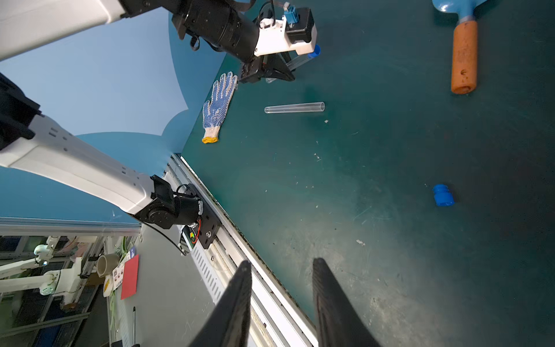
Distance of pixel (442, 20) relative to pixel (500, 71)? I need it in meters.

Roughly 0.106 meters.

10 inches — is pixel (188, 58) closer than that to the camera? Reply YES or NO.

NO

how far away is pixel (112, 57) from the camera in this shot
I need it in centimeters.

Depth: 50.2 centimeters.

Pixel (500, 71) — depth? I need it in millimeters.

It's 221 millimeters away.

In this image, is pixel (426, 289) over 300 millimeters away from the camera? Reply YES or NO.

NO

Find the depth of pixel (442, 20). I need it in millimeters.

I'd say 273 millimeters.

